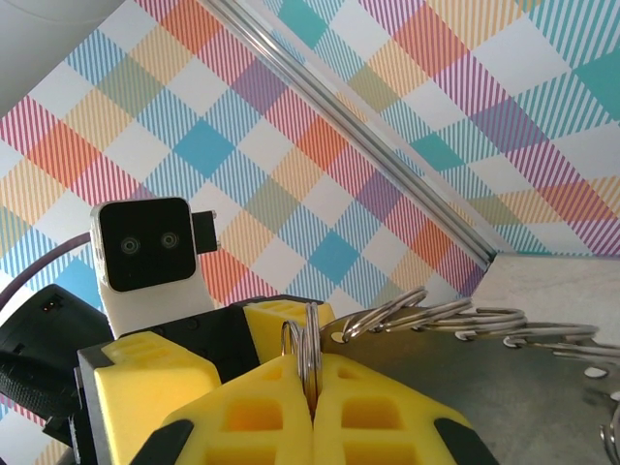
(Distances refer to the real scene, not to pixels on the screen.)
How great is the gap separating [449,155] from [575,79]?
10.99 inches

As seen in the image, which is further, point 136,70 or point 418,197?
point 418,197

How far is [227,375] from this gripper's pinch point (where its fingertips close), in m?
0.099

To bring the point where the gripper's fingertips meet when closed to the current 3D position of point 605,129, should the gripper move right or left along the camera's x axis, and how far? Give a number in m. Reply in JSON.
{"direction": "right", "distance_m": 0.377}

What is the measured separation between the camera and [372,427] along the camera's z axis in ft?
0.234

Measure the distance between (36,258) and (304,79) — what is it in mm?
608

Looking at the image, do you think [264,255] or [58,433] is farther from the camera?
[264,255]

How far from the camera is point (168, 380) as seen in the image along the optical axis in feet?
0.329

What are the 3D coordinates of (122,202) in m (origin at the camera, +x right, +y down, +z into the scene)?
(-0.083, -0.014, 0.172)

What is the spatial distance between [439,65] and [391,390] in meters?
0.591

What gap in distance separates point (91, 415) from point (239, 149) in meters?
0.697

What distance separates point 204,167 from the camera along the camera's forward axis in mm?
749

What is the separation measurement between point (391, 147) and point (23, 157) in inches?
27.61

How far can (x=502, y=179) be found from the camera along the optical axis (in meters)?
0.680

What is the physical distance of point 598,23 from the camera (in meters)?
0.388

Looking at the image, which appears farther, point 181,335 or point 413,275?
point 413,275

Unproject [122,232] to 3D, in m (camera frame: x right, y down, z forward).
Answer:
(-0.084, -0.001, 0.173)

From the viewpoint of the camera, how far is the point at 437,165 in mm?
773

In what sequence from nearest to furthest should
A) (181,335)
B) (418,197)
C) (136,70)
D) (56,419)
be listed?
(181,335)
(56,419)
(136,70)
(418,197)

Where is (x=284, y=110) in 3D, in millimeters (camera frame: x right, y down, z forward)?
(-44, -257, 797)

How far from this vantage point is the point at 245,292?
76.4 centimetres

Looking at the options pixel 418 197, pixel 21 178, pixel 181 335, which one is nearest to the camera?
pixel 181 335

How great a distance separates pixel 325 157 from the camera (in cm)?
82.1

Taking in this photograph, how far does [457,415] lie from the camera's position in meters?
0.064

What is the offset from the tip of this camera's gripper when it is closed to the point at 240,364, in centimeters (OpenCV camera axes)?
(-3.3, 2.8, 9.0)

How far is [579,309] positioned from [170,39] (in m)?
0.880

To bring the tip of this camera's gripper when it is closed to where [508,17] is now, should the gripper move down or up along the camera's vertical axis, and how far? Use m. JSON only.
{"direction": "up", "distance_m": 0.287}
